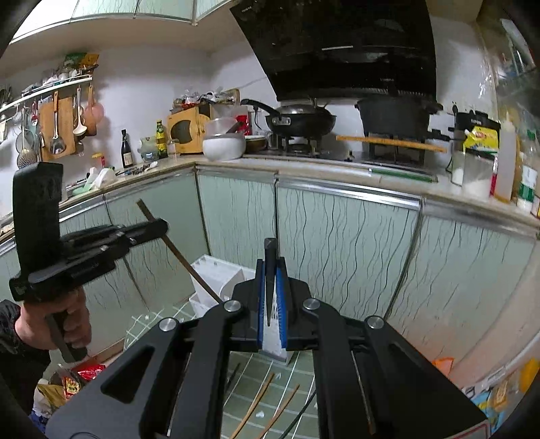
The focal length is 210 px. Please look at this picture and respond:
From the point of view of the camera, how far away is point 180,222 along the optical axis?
35.99 inches

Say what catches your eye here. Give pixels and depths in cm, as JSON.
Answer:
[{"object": "green tiled floor", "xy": [297, 371], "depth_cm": 34.4}, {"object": "white slotted utensil holder", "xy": [220, 280], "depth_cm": 37.1}]

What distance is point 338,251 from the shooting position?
0.606 m

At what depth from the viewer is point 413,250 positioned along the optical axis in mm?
439

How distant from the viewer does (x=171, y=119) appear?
118.6 centimetres

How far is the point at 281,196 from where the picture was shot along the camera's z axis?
67.0cm

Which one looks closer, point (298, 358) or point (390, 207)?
point (298, 358)

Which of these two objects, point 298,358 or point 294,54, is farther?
point 294,54

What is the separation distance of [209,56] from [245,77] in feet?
1.647

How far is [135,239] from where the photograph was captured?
0.519ft

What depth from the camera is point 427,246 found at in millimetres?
409

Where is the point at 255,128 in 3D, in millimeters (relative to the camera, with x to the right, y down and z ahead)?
(-80, -587, 1313)

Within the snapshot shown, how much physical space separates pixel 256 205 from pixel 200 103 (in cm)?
74.1

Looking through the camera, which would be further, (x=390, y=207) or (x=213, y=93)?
(x=213, y=93)

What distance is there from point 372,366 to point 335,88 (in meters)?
1.135

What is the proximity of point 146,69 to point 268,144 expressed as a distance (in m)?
1.039

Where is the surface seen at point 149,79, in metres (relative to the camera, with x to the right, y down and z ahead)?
(-0.809, -0.936, 1.019)

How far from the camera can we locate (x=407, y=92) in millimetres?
654
